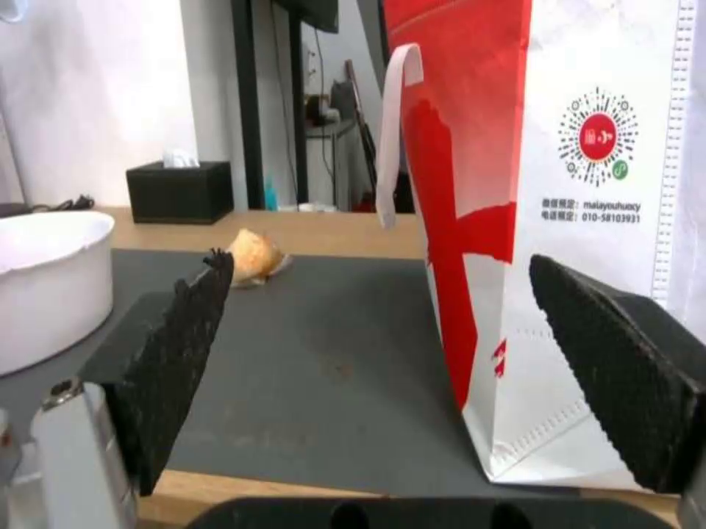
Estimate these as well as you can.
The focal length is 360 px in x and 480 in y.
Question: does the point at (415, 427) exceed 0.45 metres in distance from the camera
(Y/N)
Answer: N

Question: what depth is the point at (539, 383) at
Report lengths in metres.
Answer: The depth is 0.253 metres.

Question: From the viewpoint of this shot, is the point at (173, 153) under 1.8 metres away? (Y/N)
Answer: Y

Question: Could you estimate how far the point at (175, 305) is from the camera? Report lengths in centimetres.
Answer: 8.8 centimetres.

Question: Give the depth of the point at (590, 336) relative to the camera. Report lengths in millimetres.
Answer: 94 millimetres from the camera.

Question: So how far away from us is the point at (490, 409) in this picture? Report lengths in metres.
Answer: It's about 0.269 metres away.

